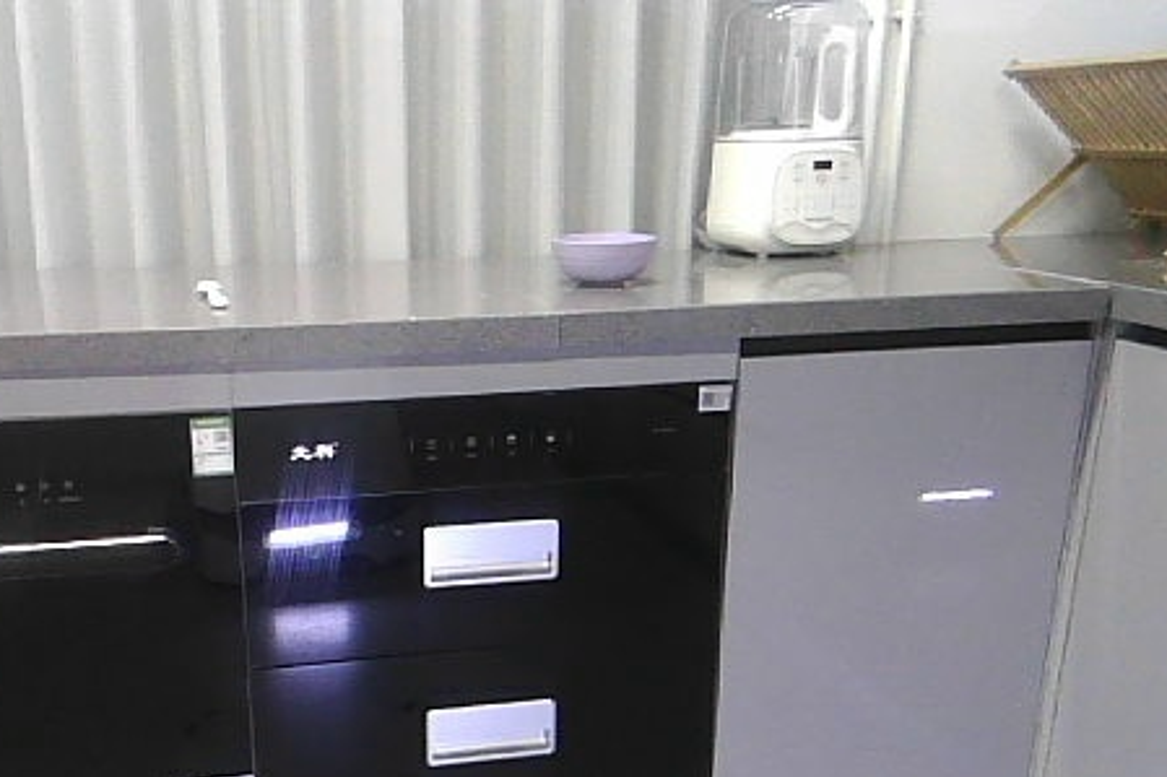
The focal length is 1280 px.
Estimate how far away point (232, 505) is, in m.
1.420
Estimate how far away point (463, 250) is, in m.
1.999
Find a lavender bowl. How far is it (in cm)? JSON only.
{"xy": [612, 258], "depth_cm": 157.4}
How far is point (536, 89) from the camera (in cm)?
193.6
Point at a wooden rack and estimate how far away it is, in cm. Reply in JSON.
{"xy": [1155, 118], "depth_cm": 180.7}
